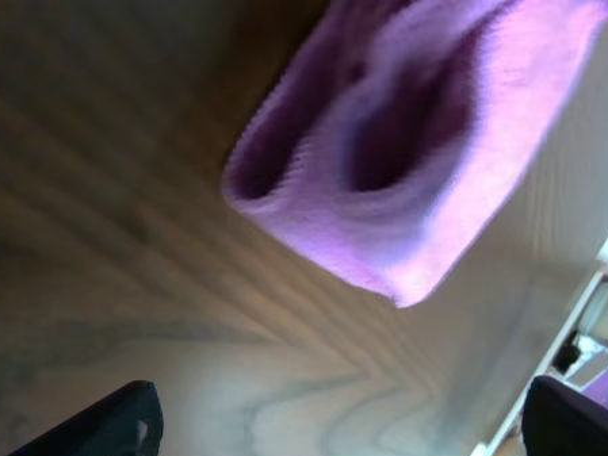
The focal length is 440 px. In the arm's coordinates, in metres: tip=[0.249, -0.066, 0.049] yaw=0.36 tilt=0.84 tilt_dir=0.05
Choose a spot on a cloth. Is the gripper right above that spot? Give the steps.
Cloth: at (386, 148)
Where the gripper would land: (173, 264)
Error right in the picture ≈ 0.047 m
Error up in the picture ≈ 0.035 m
Picture right, in the arm's axes = (cos(yaw), sin(yaw)) = (cos(0.36), sin(0.36)) = (0.936, 0.352)
Picture up, in the arm's axes = (-sin(yaw), cos(yaw)) = (-0.352, 0.936)
Move = error right · picture right + error up · picture up = 0.047 · (0.936, 0.352) + 0.035 · (-0.352, 0.936) = (0.032, 0.049) m
Goal = tip + move = (0.249, -0.066) + (0.032, 0.049) = (0.281, -0.017) m
Distance to move = √(0.032² + 0.049²) = 0.059 m
Lined up (within 0.02 m)? 0.059 ≥ 0.02, so no
